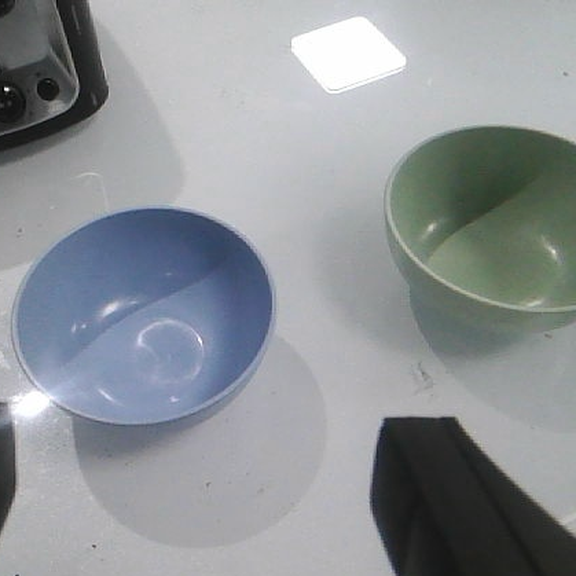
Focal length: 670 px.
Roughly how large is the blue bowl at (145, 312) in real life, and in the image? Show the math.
Physical span ≈ 13.2 cm
Edge pixels: (14, 316), (272, 316)
Span in pixels = 272 - 14 = 258 px
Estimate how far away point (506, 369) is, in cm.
36.9
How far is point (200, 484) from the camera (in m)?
0.343
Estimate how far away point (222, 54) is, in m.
0.545
